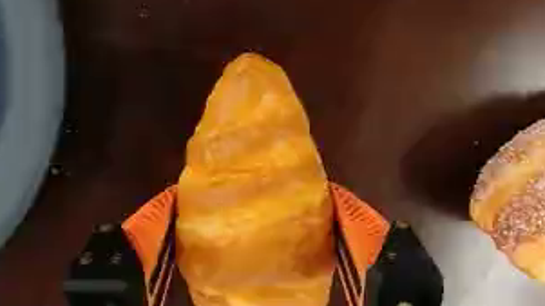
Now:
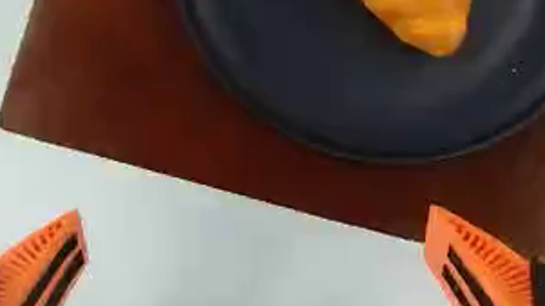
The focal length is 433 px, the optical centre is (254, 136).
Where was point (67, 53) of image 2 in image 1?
out of view
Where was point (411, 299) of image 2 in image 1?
hidden
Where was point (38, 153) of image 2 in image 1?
out of view
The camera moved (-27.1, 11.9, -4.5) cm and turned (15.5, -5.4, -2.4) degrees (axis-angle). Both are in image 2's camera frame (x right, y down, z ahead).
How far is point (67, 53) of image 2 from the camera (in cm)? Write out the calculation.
Match in image 1: out of view, so can't triangulate
Depth ≈ 26.2 cm
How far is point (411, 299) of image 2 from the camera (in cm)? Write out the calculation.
Match in image 1: hidden, so can't triangulate
Depth ≈ 92.3 cm
